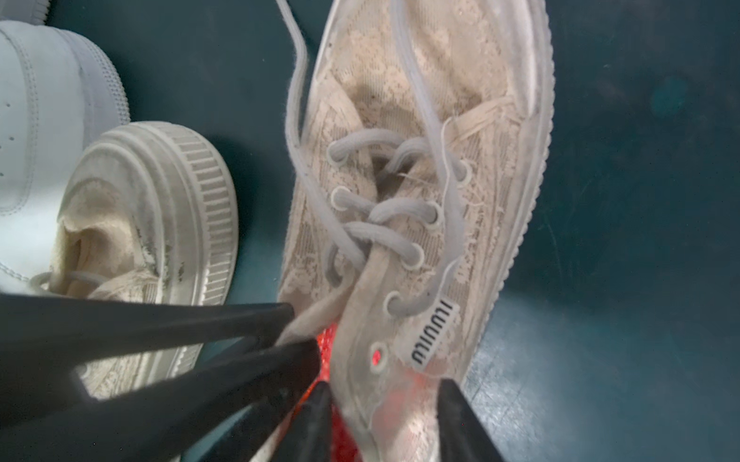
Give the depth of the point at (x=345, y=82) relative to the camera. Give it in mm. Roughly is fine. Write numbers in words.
one hundred twenty-five millimetres

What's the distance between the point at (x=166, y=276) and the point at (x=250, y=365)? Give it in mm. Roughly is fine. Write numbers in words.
ninety-seven millimetres

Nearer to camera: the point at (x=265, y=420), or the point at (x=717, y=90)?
the point at (x=265, y=420)

